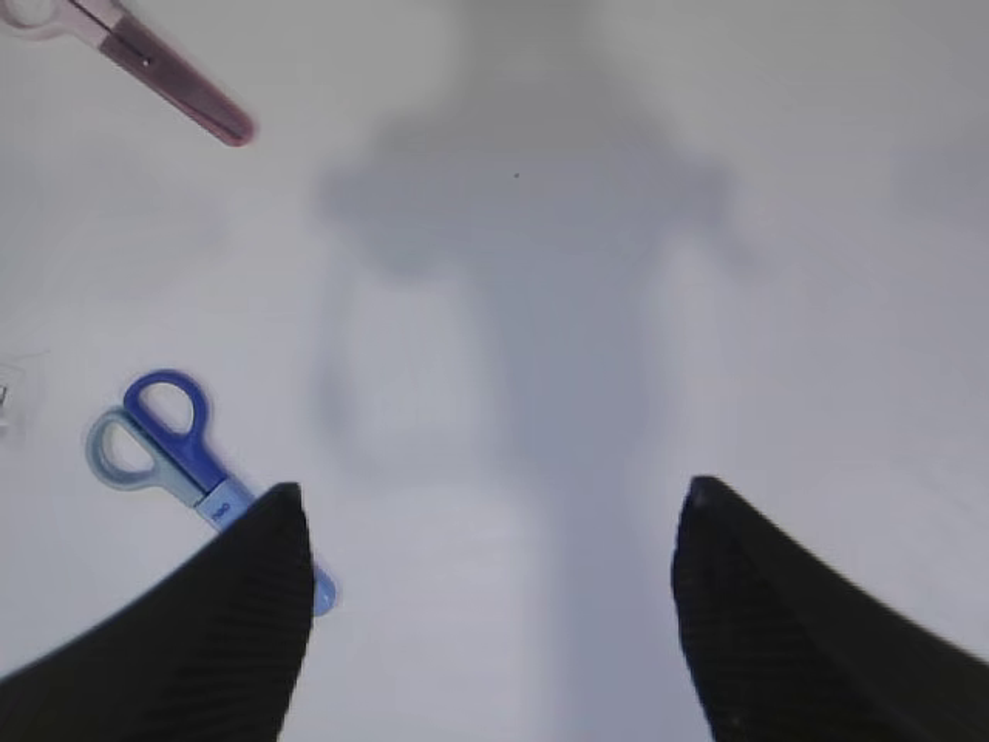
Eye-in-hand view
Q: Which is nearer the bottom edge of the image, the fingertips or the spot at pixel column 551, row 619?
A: the spot at pixel column 551, row 619
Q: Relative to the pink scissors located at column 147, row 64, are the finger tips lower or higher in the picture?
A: lower
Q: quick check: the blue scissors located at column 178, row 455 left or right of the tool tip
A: left
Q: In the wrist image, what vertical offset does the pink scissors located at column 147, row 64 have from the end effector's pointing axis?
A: up 1.8 inches
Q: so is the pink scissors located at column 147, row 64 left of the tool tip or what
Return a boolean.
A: true
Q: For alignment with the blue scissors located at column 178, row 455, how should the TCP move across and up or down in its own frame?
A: left 4.9 inches, then down 3.9 inches
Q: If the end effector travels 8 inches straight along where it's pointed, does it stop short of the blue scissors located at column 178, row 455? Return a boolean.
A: false
